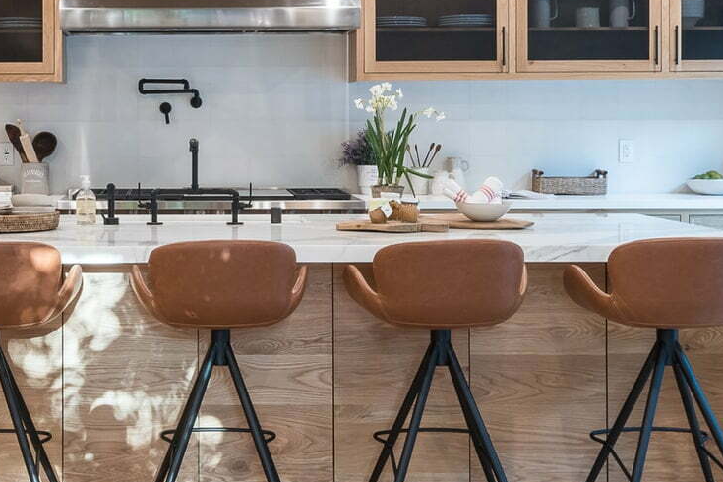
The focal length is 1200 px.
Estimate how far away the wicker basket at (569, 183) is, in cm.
554.7
